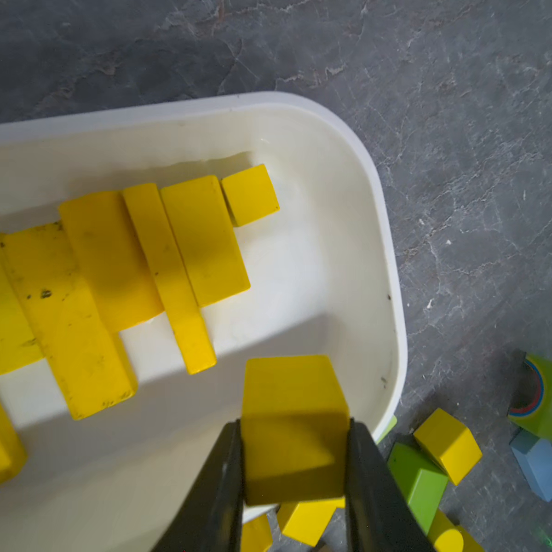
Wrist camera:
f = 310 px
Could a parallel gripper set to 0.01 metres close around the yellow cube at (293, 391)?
No
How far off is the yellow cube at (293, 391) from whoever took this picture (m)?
0.094 metres
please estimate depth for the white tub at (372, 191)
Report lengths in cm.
14.2 centimetres
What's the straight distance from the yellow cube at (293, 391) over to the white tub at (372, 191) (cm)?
9.1 centimetres
